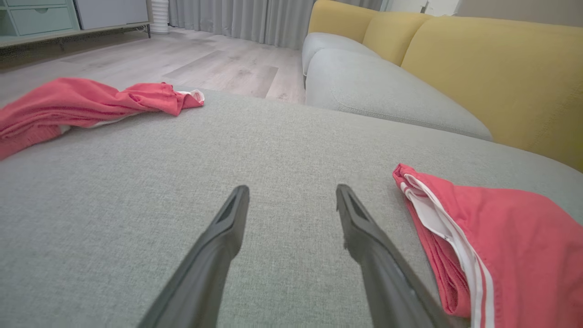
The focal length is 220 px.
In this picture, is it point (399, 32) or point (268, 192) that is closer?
point (268, 192)

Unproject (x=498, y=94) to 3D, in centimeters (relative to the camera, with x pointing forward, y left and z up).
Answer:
(73.0, -70.8, 27.0)

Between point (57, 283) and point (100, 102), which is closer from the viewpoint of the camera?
point (57, 283)

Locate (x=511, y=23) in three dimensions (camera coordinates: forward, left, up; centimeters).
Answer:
(76.1, -81.2, 55.7)

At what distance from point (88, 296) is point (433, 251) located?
0.882 ft

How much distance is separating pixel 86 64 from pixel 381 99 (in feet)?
6.403

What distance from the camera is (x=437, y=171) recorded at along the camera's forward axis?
0.304 m

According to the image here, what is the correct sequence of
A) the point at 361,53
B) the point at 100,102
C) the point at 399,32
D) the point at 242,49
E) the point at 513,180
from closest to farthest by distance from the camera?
the point at 100,102, the point at 513,180, the point at 361,53, the point at 399,32, the point at 242,49

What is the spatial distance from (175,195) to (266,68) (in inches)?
87.65

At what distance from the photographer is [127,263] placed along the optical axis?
0.159m

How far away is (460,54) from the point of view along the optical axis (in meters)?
0.950

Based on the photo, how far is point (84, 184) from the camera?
0.662 feet

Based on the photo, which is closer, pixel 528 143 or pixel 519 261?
pixel 519 261

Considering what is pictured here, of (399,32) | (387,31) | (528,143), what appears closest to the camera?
(528,143)

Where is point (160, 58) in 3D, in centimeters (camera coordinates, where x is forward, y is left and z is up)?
(183.9, 111.4, 97.1)

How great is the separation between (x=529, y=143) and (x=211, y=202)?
89.5cm

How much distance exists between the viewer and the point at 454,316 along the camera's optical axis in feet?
0.537

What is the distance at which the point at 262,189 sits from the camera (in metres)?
0.228

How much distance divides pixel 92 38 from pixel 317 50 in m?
2.190

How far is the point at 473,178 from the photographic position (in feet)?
1.003

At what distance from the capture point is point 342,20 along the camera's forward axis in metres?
2.406

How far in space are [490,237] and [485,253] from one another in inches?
0.73

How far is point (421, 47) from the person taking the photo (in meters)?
1.282
